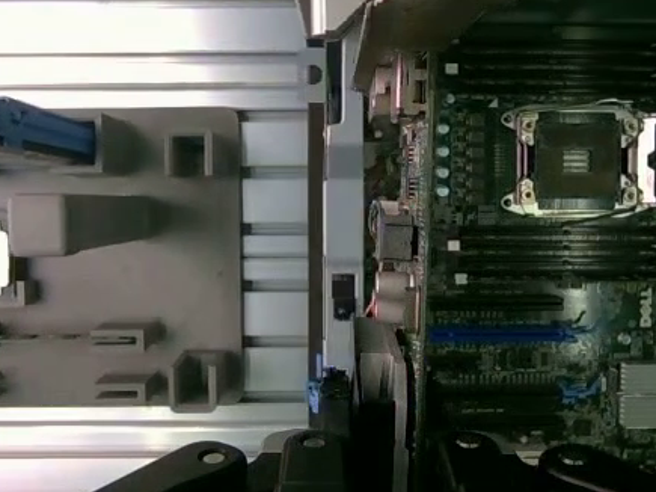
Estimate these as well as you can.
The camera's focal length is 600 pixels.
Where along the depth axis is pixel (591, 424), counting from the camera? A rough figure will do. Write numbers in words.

forty centimetres

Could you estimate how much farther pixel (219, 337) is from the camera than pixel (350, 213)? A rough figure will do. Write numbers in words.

seventeen centimetres

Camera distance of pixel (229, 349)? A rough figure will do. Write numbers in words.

forty-two centimetres

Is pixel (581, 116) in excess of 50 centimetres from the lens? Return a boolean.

false

